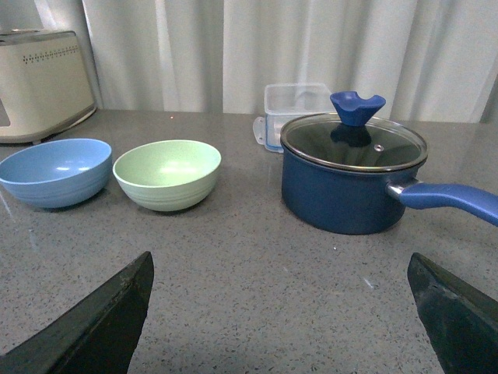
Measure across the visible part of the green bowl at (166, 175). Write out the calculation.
Real size ≈ 12.3 cm
Opposite edges: (114, 175), (218, 175)
Size in the image = 218 - 114 = 104 px
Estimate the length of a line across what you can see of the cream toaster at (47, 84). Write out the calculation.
Real size ≈ 19.9 cm
Opposite edges: (47, 30), (47, 135)
Size in the image = 135 - 30 = 105 px
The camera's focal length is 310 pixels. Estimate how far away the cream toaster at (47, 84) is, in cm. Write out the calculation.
Distance from the camera = focal length × real size / size in the image = 310 × 19.9 / 105 = 58.8 cm
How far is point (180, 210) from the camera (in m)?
0.392
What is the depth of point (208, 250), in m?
0.329
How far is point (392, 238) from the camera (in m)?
0.345
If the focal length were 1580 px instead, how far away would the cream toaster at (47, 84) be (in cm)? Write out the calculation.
Distance from the camera = focal length × real size / size in the image = 1580 × 19.9 / 105 = 299.4 cm
